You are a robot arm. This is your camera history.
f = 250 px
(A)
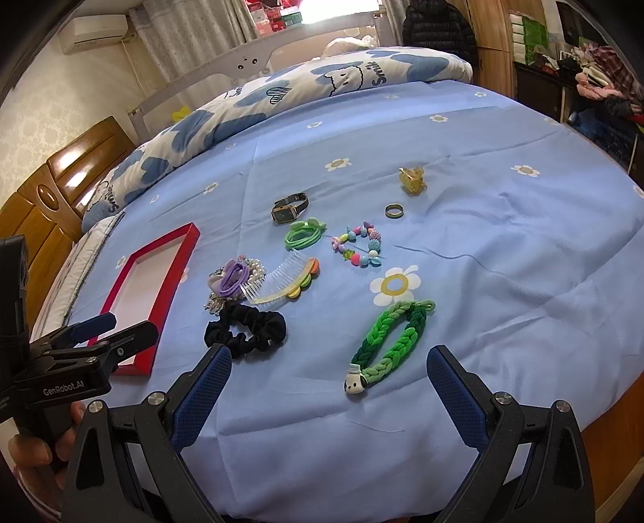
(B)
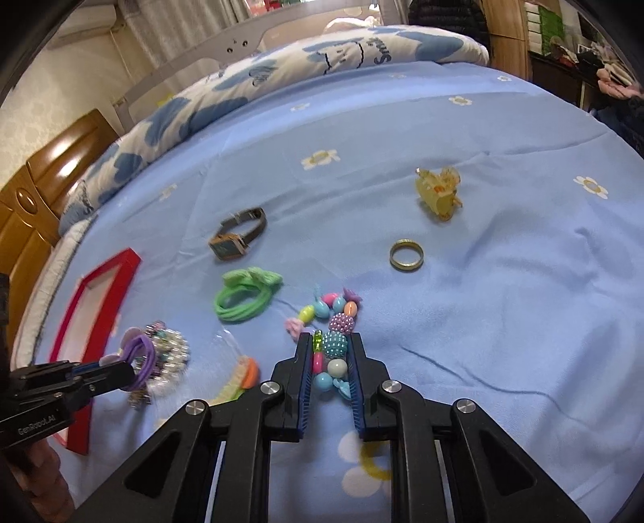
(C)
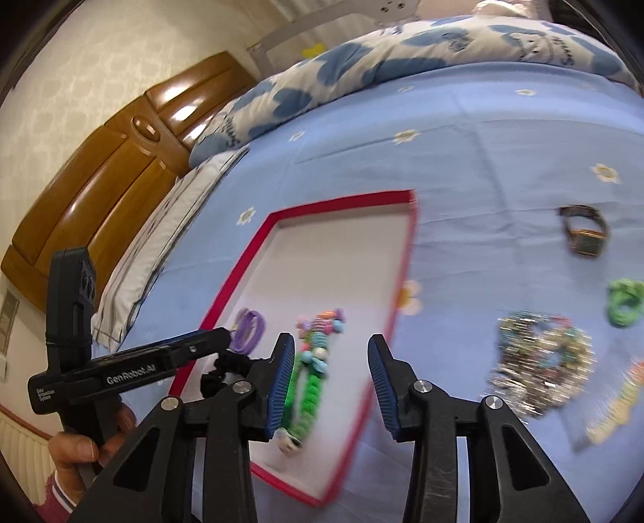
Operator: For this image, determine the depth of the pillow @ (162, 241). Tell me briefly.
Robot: 56.1 centimetres.
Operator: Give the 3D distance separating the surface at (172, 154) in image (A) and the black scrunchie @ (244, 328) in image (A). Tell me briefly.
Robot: Close to 97.1 centimetres.
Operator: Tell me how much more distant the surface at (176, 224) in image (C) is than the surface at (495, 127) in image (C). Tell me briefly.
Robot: By about 32.5 centimetres.
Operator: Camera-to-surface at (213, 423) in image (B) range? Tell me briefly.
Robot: Estimated at 6.3 centimetres.
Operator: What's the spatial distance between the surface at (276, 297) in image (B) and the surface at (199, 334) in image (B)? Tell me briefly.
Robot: It comes to 7.2 centimetres.
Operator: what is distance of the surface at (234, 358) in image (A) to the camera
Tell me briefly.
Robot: Estimated at 22.3 centimetres.
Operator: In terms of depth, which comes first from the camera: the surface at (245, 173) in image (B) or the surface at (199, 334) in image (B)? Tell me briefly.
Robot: That's the surface at (199, 334) in image (B).
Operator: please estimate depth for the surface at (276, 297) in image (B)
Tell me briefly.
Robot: Roughly 17.5 centimetres from the viewpoint.
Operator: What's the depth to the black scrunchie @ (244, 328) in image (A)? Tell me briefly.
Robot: The black scrunchie @ (244, 328) in image (A) sits about 24.8 centimetres away.
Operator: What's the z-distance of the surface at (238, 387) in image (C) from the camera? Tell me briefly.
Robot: I'd say 7.6 centimetres.
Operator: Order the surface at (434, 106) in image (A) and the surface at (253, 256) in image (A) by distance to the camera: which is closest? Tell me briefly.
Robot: Going with the surface at (253, 256) in image (A).
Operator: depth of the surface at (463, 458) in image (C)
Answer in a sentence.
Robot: The camera is 10.8 centimetres from the surface at (463, 458) in image (C).
